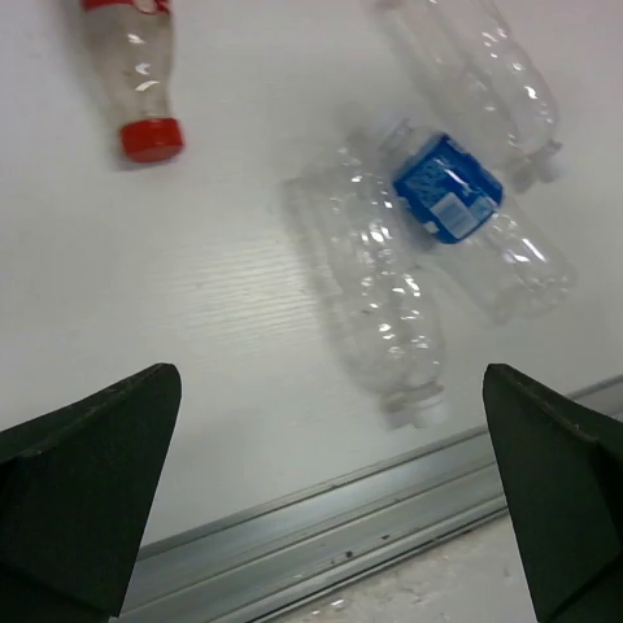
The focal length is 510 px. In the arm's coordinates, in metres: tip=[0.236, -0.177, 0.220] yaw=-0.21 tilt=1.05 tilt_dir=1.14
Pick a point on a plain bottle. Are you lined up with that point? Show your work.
Plain bottle: pixel (379, 312)
Where the gripper would land if lowered straight down: (228, 380)
Offset right in the picture ≈ 0.117 m
Offset up in the picture ≈ 0.055 m
Picture right, in the arm's axes = (cos(yaw), sin(yaw)) = (cos(-0.21), sin(-0.21)) = (0.978, -0.208)
Picture up, in the arm's axes = (-sin(yaw), cos(yaw)) = (0.208, 0.978)
Move = offset right × picture right + offset up × picture up = 0.117 × (0.978, -0.208) + 0.055 × (0.208, 0.978) = (0.126, 0.029) m
New position = tip + move = (0.236, -0.177) + (0.126, 0.029) = (0.362, -0.148) m
Length of the move = √(0.126² + 0.029²) = 0.129 m
Lined up (within 0.02 m)? 0.129 ≥ 0.02, so no
